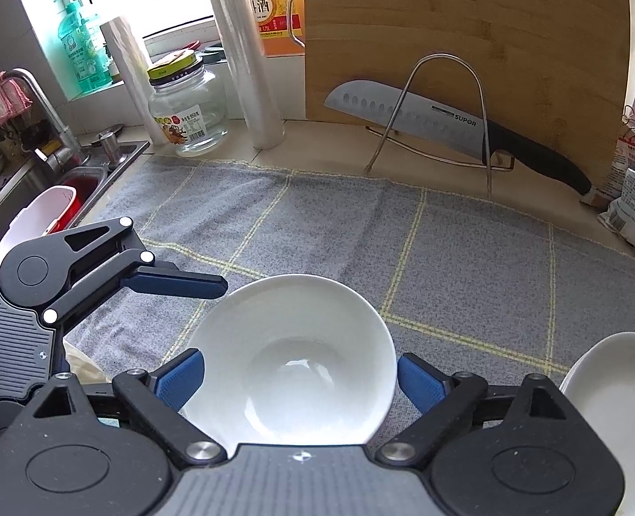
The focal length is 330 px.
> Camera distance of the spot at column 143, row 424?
approximately 61 millimetres
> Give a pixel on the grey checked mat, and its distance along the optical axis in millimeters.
column 357, row 222, 325 millimetres
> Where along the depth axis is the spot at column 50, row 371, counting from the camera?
approximately 99 millimetres
